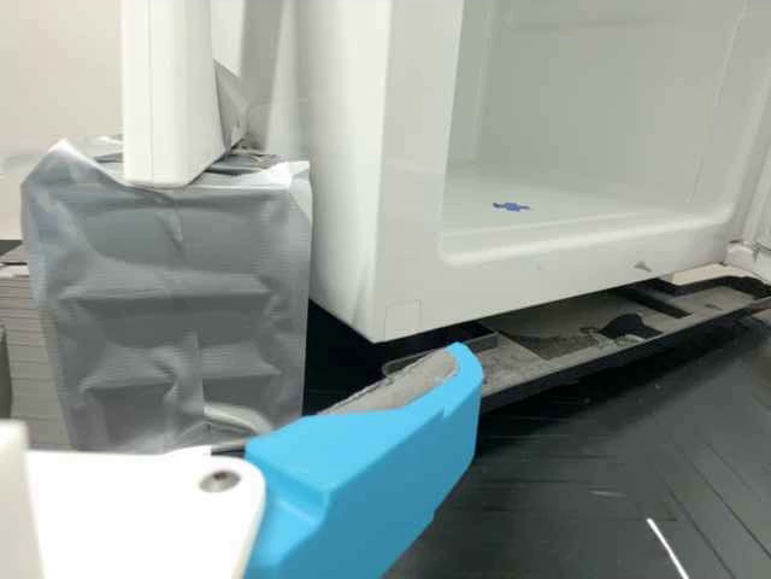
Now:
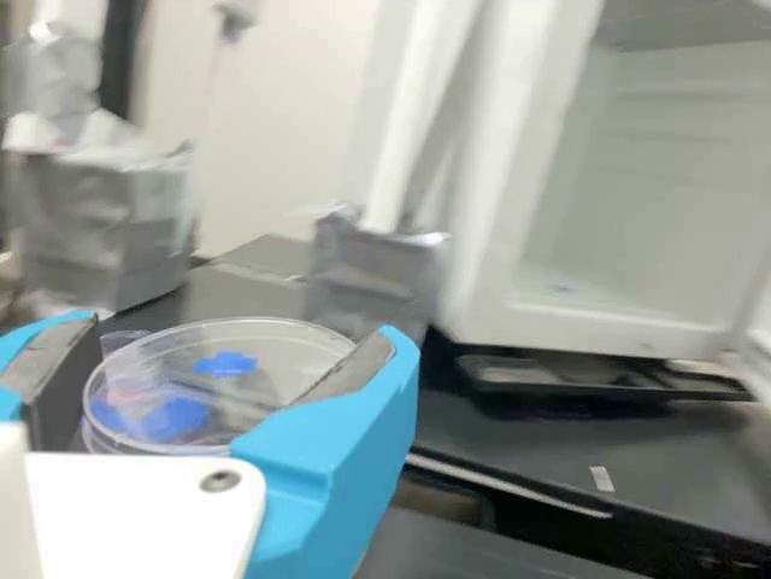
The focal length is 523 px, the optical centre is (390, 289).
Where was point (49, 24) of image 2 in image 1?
out of view
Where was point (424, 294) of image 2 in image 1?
[290, 282]
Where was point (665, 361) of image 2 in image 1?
[660, 276]
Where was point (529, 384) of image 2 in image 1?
[503, 389]
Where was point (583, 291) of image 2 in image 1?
[537, 203]
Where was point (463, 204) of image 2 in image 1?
[327, 99]
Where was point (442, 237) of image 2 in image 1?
[294, 169]
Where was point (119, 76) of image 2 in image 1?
out of view
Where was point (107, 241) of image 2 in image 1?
out of view
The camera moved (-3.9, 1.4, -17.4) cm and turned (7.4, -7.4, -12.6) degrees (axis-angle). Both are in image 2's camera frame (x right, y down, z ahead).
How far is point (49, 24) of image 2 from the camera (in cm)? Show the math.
Same point in image 1: out of view, so can't triangulate
Depth by eye ≈ 36.7 cm
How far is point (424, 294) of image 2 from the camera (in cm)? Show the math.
Same point in image 1: (290, 282)
Lens distortion: small
With the camera's turn undone = (290, 282) rotated by (-7.4, 7.4, 12.6) degrees = (354, 335)
Shift in x = 354 - 424 = -70 px
Pixels from centre = 354 - 390 = -36 px
Depth = (focal length · move right - pixels from centre · move ahead) / shift = (523 · (-3.9) - (-36) · (-17.4)) / (-70) = (-2039.7 - 626.4) / (-70) = -2666.1 / (-70) = 38.1 cm
